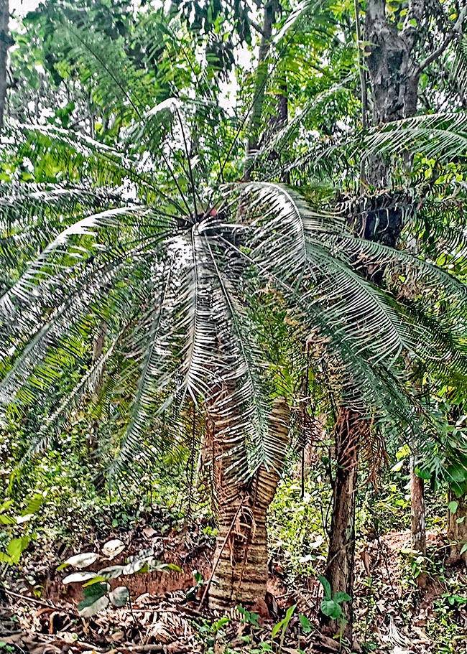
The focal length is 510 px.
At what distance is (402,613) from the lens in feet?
13.1

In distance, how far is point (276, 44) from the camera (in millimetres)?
2625

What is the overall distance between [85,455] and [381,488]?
2461 mm

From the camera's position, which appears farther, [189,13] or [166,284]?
[189,13]

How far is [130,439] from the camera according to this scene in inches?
65.1

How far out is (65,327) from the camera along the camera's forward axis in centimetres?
197

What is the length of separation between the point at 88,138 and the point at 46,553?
3.35m

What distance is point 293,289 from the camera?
1989 mm

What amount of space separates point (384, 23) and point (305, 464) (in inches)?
116

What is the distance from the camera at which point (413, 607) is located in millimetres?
4051

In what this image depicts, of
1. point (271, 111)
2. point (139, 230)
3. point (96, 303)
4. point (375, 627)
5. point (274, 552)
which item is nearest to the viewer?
point (96, 303)

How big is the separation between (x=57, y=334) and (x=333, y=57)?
111 inches

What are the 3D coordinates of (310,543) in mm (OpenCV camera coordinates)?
(667, 1886, 4488)

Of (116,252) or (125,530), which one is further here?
(125,530)

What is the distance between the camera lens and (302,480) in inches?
104

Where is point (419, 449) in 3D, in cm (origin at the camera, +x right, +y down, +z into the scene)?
(74, 48, 204)

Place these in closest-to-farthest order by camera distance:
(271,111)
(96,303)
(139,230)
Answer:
(96,303) < (139,230) < (271,111)

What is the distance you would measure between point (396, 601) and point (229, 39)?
441cm

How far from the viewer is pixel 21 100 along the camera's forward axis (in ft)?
18.0

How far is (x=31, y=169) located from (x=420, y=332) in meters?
2.72

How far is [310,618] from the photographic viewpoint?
10.6ft

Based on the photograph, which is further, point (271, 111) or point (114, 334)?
point (271, 111)

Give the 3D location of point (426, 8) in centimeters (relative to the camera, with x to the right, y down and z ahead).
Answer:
(117, -194, 313)
